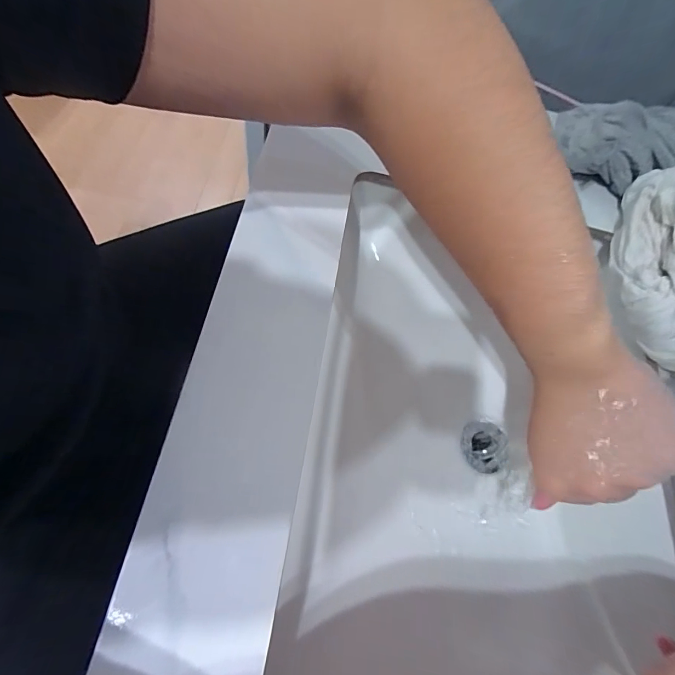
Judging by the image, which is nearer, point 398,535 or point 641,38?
point 398,535

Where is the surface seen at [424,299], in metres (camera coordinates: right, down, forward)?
(0.104, -0.045, 0.435)

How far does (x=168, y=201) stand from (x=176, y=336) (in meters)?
1.02

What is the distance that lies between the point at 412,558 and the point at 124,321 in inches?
16.31

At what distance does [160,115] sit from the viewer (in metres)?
1.14

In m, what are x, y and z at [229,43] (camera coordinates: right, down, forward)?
(-0.049, -0.134, 0.167)

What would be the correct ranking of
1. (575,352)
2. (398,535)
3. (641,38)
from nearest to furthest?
(575,352) → (398,535) → (641,38)

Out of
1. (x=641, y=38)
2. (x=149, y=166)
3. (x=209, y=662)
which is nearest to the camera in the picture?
(x=209, y=662)

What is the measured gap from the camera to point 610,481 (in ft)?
0.77

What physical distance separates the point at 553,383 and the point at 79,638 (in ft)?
1.87

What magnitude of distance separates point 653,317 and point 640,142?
0.627 ft

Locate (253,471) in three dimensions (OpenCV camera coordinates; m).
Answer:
(-0.058, 0.093, 0.253)

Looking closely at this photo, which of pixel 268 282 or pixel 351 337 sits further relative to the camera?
pixel 351 337

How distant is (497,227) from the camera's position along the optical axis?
208mm

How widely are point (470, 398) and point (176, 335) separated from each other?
37.7 cm

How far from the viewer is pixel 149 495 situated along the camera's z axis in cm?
22.9

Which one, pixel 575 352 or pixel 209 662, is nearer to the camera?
pixel 209 662

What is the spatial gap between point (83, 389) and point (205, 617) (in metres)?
0.32

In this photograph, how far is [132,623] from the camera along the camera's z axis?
19.8 centimetres

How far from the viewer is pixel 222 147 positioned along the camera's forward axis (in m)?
1.21

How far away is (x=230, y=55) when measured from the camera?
0.17m

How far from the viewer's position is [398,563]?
1.088 ft

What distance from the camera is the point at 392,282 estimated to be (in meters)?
0.43
